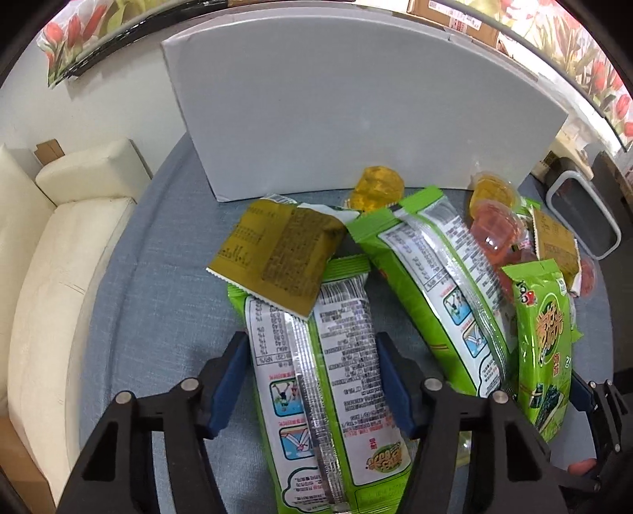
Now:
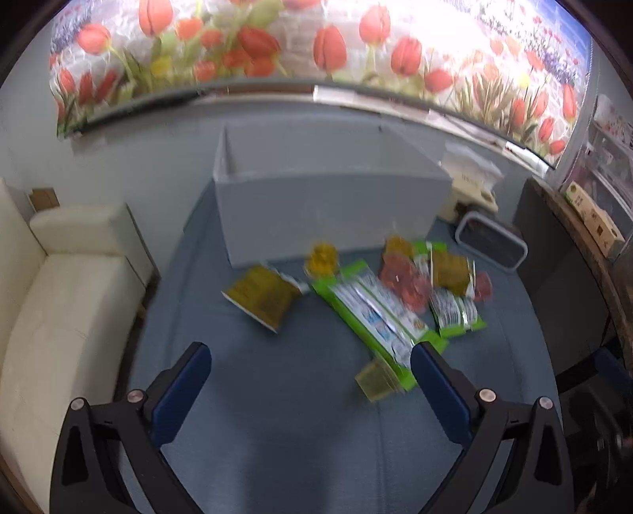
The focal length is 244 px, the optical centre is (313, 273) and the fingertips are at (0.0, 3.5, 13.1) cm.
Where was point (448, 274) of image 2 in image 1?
[555, 252]
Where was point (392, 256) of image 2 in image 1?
[486, 207]
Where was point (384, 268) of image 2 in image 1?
[473, 224]
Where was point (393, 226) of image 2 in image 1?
[476, 163]
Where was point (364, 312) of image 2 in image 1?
[446, 298]
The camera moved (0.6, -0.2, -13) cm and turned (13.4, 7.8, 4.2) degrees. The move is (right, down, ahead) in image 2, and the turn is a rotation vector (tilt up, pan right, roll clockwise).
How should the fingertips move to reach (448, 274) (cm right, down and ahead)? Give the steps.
Match in image 1: (555, 252)
Lens distortion: too large to triangulate
Estimated depth ~ 28.8 cm
Right of the camera ~ 18.0 cm
Down from the camera ~ 0.2 cm
From the fingertips = (right, down, depth) - fingertips = (18.0, 0.2, 28.8) - (0.0, 3.5, 13.1) = (18.0, -3.3, 15.7) cm
Between the fingers? no
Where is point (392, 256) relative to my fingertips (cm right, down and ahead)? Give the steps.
Match in image 1: (486, 207)
Lens distortion: too large to triangulate
Estimated depth ~ 29.3 cm
Right of the camera ~ 10.0 cm
Down from the camera ~ -2.1 cm
From the fingertips = (right, down, depth) - fingertips = (10.0, -2.1, 29.3) - (0.0, 3.5, 13.1) = (10.0, -5.6, 16.2) cm
Between the fingers? no
